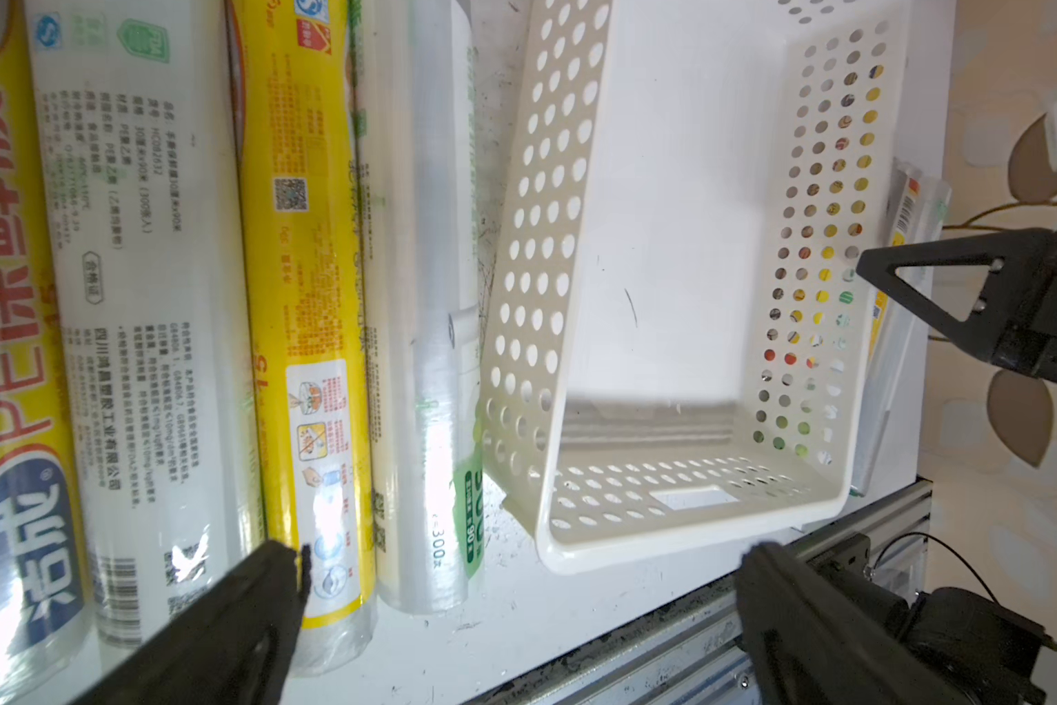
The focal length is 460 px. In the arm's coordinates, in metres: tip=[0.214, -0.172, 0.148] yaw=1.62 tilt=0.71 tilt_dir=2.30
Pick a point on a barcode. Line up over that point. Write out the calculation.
Barcode: at (112, 570)
Spot straight below the gripper: (374, 429)
Error right in the image ≈ -0.078 m
Error up in the image ≈ -0.025 m
Image right, in the arm's axes = (cos(yaw), sin(yaw)) = (cos(1.62), sin(1.62)) = (-0.049, 0.999)
Image up, in the arm's axes = (-sin(yaw), cos(yaw)) = (-0.999, -0.049)
Move = error right × image right + error up × image up = -0.078 × (-0.049, 0.999) + (-0.025) × (-0.999, -0.049) = (0.029, -0.077) m
New position = tip + move = (0.214, -0.172) + (0.029, -0.077) = (0.243, -0.249) m
Length of the move = √(0.029² + (-0.077)²) = 0.082 m
Lined up already (within 0.02 m)? 0.082 ≥ 0.02, so no
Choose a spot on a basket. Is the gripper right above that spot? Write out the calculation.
Basket: at (678, 337)
Spot straight below the gripper: (374, 429)
Error right in the image ≈ 0.221 m
Error up in the image ≈ 0.016 m
Image right, in the arm's axes = (cos(yaw), sin(yaw)) = (cos(1.62), sin(1.62)) = (-0.049, 0.999)
Image up, in the arm's axes = (-sin(yaw), cos(yaw)) = (-0.999, -0.049)
Move = error right × image right + error up × image up = 0.221 × (-0.049, 0.999) + 0.016 × (-0.999, -0.049) = (-0.027, 0.220) m
New position = tip + move = (0.214, -0.172) + (-0.027, 0.220) = (0.187, 0.048) m
Length of the move = √((-0.027)² + 0.220²) = 0.222 m
Lined up (within 0.02 m)? 0.222 ≥ 0.02, so no
